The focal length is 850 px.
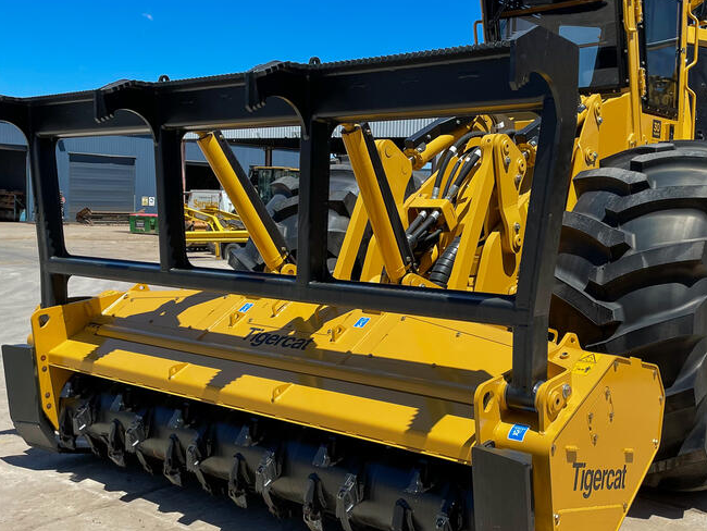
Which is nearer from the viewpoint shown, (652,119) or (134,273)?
(134,273)

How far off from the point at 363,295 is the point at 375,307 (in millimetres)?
80

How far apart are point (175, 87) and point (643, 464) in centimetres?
232

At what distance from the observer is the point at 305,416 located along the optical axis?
3184 mm

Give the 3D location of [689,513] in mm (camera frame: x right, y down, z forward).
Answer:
(1517, 1121, 3735)

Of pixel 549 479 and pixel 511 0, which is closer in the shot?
pixel 549 479

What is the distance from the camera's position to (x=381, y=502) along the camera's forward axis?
10.2 ft

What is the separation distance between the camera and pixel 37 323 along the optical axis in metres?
4.35

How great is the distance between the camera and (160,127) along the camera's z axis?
3.57 m

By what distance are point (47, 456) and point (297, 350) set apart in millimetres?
2128

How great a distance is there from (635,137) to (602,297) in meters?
1.59

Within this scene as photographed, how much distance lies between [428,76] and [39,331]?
103 inches

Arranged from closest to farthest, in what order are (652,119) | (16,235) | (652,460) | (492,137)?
1. (652,460)
2. (492,137)
3. (652,119)
4. (16,235)

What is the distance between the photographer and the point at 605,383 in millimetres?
2737

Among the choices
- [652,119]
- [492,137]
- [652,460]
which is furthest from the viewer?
[652,119]

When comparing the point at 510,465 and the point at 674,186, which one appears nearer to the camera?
the point at 510,465

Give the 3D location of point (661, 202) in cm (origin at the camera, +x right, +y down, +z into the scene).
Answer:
(123, -25, 331)

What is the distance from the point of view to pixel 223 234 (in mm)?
20588

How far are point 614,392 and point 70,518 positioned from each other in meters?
2.54

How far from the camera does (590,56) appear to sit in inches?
180

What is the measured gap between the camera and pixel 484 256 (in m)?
3.79

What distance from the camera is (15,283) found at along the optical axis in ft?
46.7

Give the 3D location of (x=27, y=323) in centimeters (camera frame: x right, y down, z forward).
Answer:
(-368, 66, 998)
